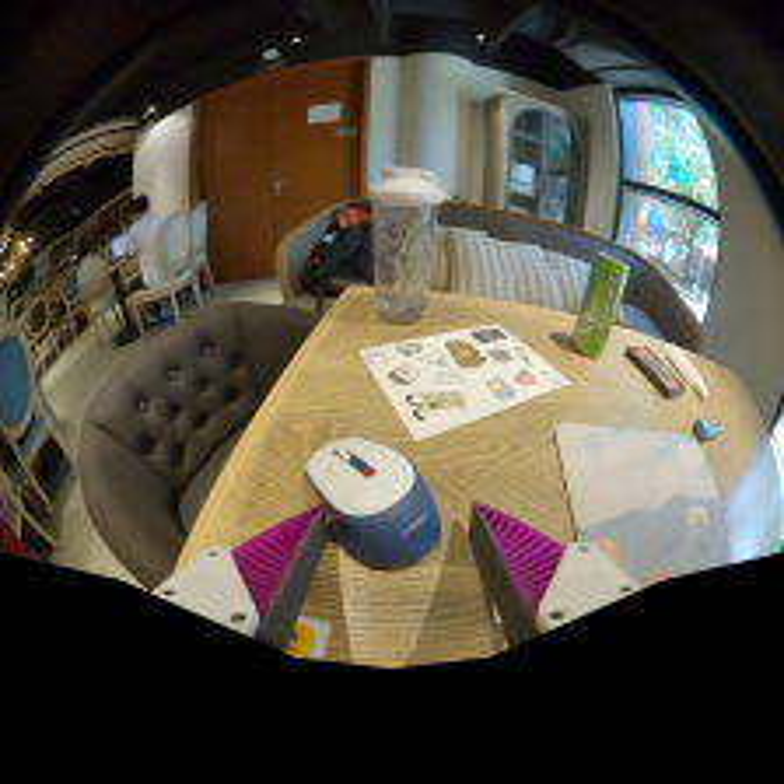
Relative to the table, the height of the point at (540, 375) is 0.000 meters.
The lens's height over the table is 0.204 meters.
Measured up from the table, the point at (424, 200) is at 0.177 meters.
